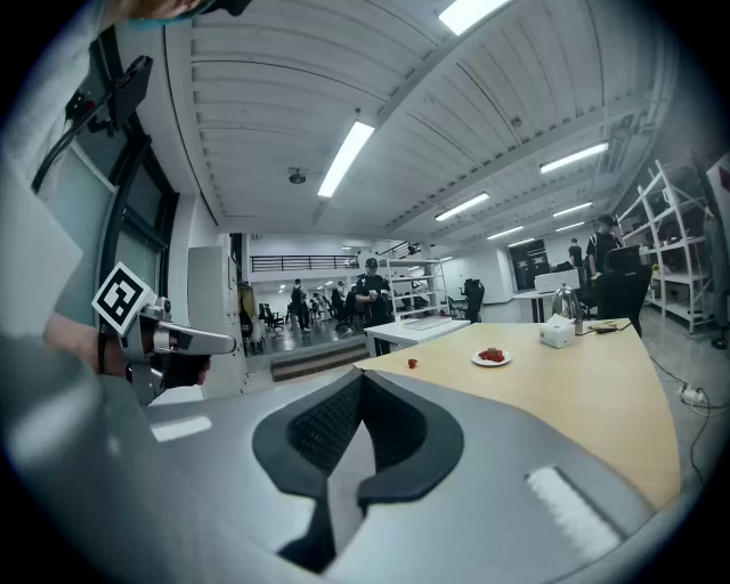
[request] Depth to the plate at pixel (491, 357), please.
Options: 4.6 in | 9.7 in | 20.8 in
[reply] 20.8 in
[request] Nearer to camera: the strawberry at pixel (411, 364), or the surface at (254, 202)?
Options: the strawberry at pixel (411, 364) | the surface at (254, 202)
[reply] the strawberry at pixel (411, 364)
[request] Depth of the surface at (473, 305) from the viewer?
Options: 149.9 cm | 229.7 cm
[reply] 229.7 cm
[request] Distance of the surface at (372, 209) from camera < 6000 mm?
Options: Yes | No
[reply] Yes
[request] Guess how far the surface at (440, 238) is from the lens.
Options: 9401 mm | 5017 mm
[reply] 5017 mm
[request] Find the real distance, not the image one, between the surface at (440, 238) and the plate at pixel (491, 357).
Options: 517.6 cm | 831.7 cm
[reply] 517.6 cm
